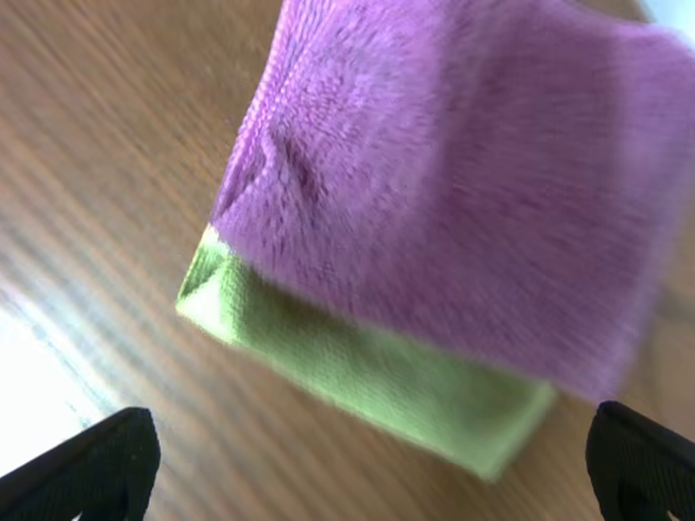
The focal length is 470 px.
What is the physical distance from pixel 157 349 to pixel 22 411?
5.4 cm

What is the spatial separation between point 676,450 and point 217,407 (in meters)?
0.175

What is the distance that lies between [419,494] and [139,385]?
138 millimetres

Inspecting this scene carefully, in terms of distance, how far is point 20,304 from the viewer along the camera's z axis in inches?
7.29

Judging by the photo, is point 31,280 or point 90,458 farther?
point 31,280

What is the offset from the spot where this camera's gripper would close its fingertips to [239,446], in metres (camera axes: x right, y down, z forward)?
(-0.049, 0.047, 0.110)

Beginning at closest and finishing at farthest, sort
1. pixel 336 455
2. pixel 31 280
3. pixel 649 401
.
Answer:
pixel 31 280, pixel 336 455, pixel 649 401

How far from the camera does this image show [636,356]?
0.831ft

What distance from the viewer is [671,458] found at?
2.59 inches

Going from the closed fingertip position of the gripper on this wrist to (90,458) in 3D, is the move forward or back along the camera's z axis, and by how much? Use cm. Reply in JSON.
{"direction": "back", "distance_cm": 1.9}

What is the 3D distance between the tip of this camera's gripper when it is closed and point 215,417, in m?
0.127

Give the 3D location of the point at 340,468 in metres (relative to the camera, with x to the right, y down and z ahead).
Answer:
(-0.003, 0.096, 0.216)

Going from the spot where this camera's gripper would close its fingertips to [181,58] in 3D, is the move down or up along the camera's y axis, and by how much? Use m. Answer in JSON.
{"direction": "up", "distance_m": 0.118}

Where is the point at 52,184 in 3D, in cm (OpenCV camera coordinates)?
(-11.5, -3.0, 18.7)

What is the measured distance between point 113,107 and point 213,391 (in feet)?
0.405

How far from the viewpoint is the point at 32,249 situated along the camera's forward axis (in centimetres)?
18.6

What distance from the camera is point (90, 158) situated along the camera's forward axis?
0.622 ft

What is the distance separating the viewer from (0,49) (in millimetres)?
182

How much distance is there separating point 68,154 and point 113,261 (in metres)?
0.045

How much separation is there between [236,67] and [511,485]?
0.787 ft

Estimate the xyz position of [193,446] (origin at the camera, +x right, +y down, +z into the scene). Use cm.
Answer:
(-6.5, 7.9, 20.1)

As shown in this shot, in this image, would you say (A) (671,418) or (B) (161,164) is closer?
(B) (161,164)

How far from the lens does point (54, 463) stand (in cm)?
7.1

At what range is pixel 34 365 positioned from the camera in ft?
0.612

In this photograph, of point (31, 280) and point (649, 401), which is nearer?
point (31, 280)

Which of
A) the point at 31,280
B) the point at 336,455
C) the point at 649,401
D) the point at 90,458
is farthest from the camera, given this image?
the point at 649,401

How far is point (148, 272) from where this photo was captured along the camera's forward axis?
195 mm
